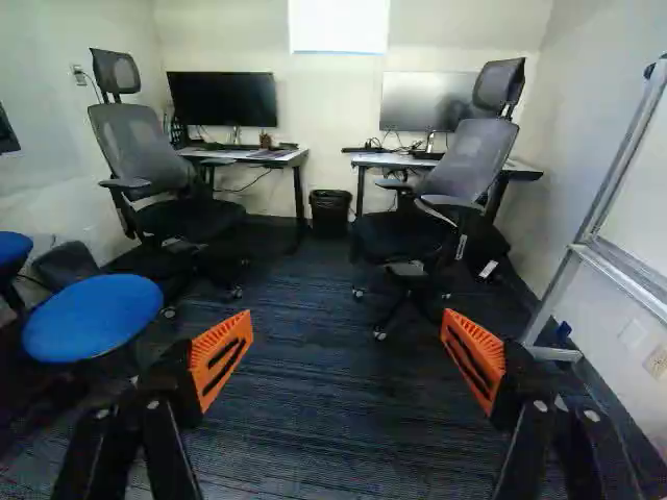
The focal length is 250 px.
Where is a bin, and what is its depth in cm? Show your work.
Location: (329, 211)
Endpoints: (312, 214), (347, 214)
Size in pixels = 347 - 312 = 35 px
Actual size ≈ 31.7 cm
Distance = focal length * actual size / size in pixels = 250 * 31.7 / 35 = 226.4 cm
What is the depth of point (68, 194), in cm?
144.1
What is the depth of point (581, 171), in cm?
126.5
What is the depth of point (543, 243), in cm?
151.3
